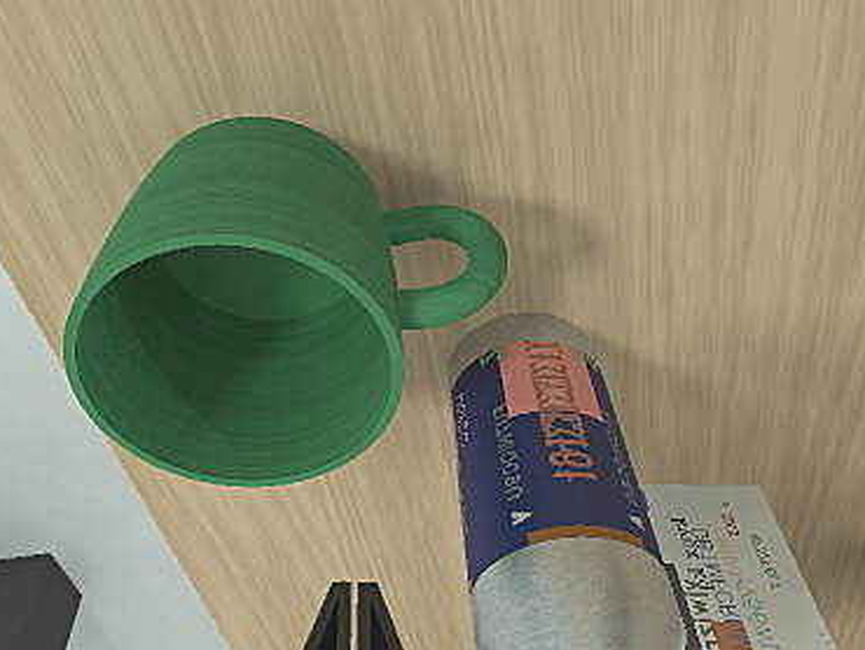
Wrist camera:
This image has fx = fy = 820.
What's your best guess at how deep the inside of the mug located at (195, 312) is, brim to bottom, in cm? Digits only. 6.5
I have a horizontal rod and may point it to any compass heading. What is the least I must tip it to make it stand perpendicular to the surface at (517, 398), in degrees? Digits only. 0
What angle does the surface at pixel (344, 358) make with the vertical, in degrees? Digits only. 4
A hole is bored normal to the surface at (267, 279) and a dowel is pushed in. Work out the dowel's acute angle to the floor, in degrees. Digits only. 90
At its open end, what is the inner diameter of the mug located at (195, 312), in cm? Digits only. 7.7
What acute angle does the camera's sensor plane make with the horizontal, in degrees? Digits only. 39
